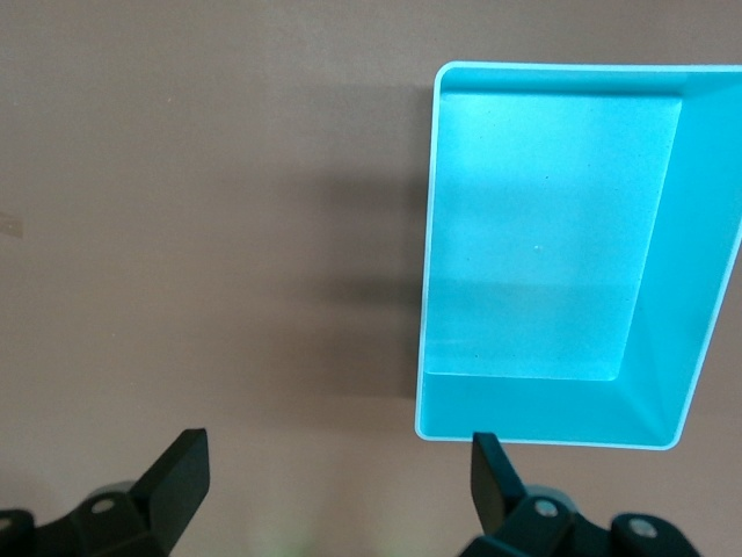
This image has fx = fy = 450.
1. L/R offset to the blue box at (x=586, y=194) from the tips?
22.0 cm right
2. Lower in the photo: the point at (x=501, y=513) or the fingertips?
the point at (x=501, y=513)
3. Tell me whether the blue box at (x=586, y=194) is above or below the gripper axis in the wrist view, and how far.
11.1 cm up
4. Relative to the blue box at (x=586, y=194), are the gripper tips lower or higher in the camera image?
lower
